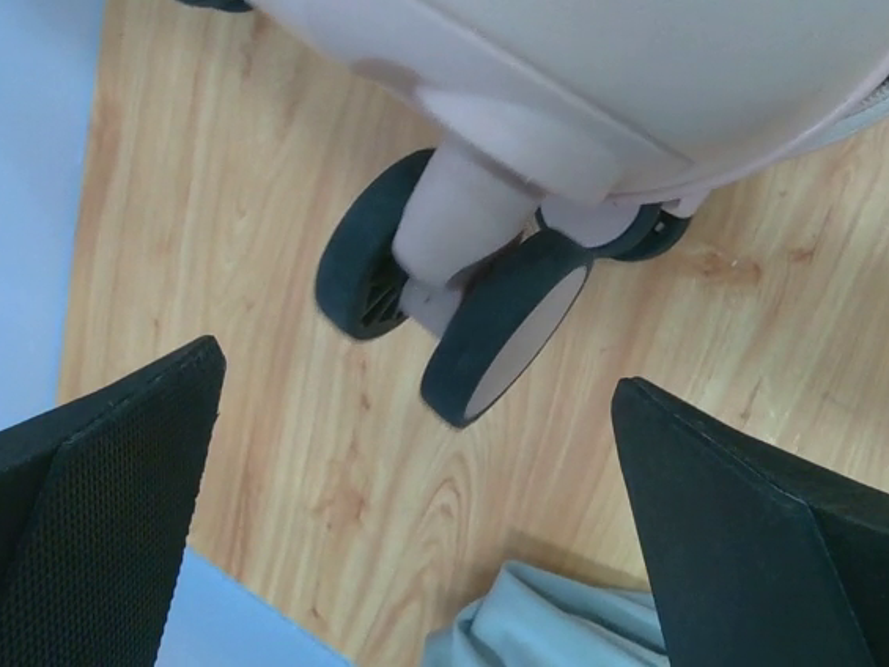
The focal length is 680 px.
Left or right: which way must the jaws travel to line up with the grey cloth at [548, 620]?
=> Right, that's it.
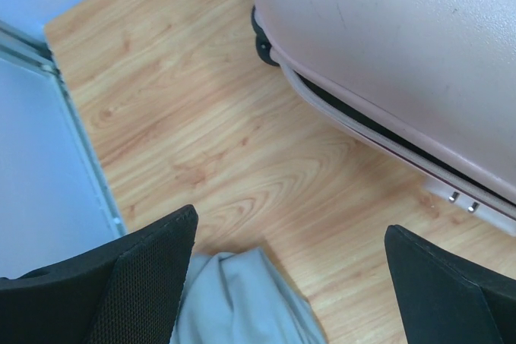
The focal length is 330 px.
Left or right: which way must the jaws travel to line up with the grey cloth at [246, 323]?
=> Left, that's it.
